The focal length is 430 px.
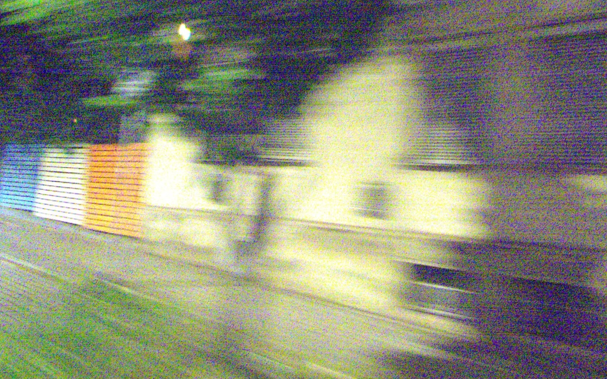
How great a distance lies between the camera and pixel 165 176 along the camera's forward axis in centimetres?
828

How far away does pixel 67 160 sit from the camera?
10.5 meters

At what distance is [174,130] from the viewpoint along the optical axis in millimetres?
3390

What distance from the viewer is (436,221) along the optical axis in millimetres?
5275

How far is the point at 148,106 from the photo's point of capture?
3049 millimetres

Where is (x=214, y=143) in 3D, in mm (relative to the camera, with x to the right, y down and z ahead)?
(-646, -318, 3207)

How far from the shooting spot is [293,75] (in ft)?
10.2

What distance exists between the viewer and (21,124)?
11.7 m

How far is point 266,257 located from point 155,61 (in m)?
4.34

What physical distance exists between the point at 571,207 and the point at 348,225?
272 centimetres

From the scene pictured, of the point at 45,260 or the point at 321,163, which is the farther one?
the point at 45,260

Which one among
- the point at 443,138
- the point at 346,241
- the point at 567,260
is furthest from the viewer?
the point at 346,241

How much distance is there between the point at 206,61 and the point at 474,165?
359 cm

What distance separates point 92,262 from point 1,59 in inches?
461

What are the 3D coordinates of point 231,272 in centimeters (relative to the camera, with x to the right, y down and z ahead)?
(-116, 130, 703)

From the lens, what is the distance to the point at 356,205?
5924mm

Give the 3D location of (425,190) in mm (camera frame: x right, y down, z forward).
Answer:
(1559, 16, 5393)

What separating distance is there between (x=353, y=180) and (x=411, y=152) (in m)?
0.87

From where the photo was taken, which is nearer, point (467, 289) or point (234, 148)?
point (234, 148)

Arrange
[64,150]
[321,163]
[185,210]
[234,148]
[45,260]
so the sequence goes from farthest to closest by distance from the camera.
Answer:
[64,150]
[185,210]
[45,260]
[321,163]
[234,148]

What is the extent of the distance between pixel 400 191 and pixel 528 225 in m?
1.58

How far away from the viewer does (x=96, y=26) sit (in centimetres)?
254

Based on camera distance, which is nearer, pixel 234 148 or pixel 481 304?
pixel 234 148
